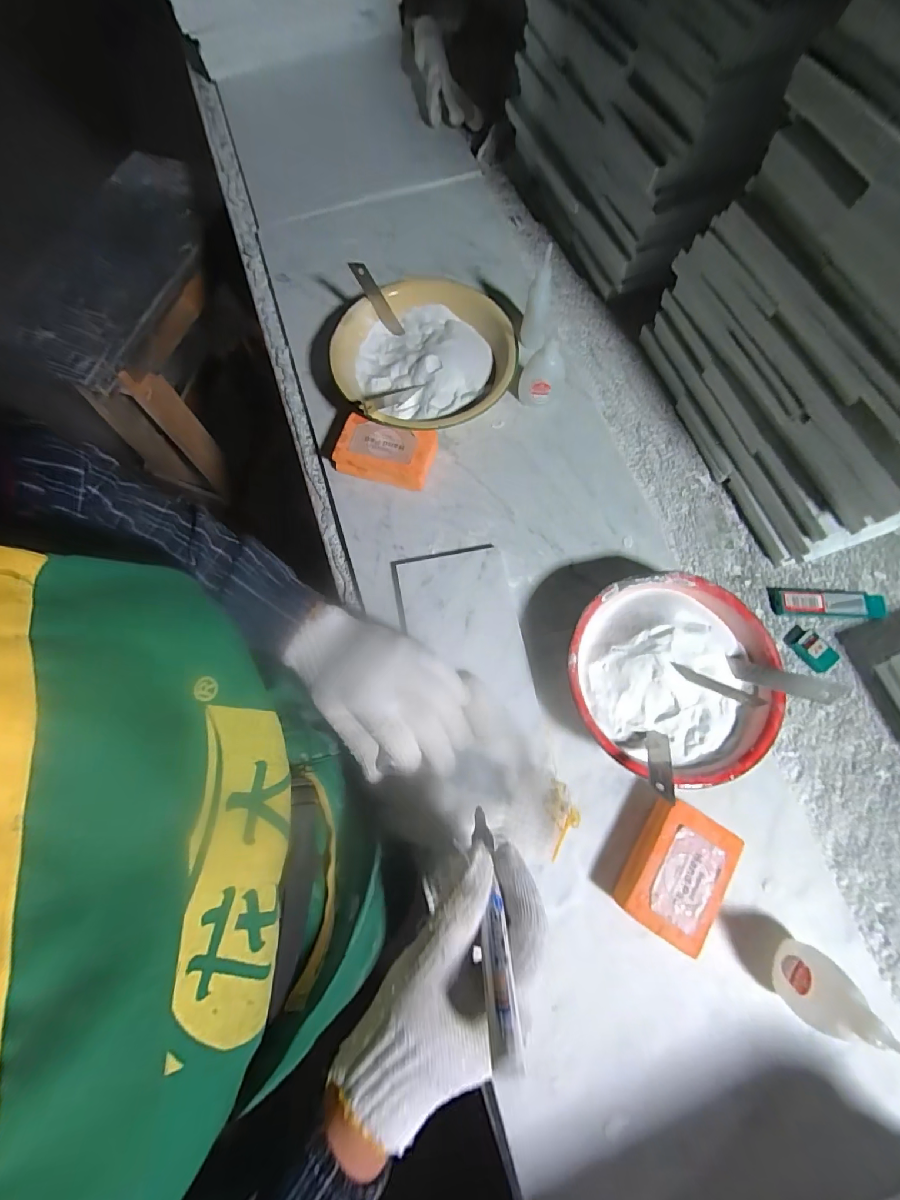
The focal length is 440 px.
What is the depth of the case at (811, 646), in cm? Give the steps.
Edge pixels: (791, 628), (831, 668)
Real span ≈ 5.3 cm
Span in the image = sqrt((831 - 791)^2 + (668 - 628)^2) = 57 px
Distance = focal length * real span / span in the image = 440 * 5.3 / 57 = 40.9 cm
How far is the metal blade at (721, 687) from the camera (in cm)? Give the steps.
Edge pixels: (673, 668), (764, 704)
Real span ≈ 7.5 cm
Span in the image = sqrt((764 - 673)^2 + (704 - 668)^2) = 98 px
Distance = focal length * real span / span in the image = 440 * 7.5 / 98 = 33.7 cm
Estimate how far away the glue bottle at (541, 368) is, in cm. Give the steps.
Edge pixels: (558, 344), (521, 402)
Real span ≈ 7.1 cm
Span in the image = sqrt((558 - 521)^2 + (402 - 344)^2) = 69 px
Distance = focal length * real span / span in the image = 440 * 7.1 / 69 = 45.3 cm
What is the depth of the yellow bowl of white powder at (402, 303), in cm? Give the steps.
Edge pixels: (328, 354), (518, 354)
Real span ≈ 20.4 cm
Span in the image = 518 - 328 = 190 px
Distance = focal length * real span / span in the image = 440 * 20.4 / 190 = 47.2 cm
